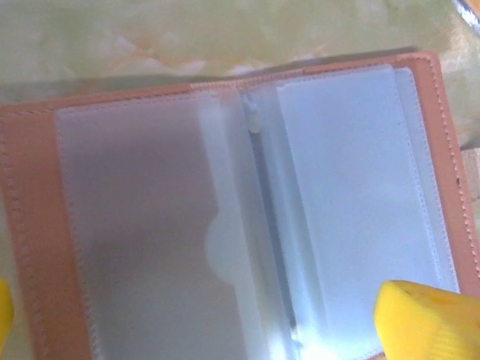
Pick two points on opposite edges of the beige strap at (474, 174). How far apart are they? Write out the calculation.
True size ≈ 2.1 cm
Opposite edges: (474, 148), (474, 200)
Apparent size = 200 - 148 = 52 px
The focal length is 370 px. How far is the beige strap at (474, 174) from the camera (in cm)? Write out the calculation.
Depth = focal length * true size / apparent size = 370 * 2.1 / 52 = 14.9 cm
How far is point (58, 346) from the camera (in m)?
0.110
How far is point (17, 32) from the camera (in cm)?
11.3
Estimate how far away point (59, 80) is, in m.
0.115
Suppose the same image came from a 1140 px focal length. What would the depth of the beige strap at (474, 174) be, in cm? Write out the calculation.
Depth = focal length * true size / apparent size = 1140 * 2.1 / 52 = 46.0 cm
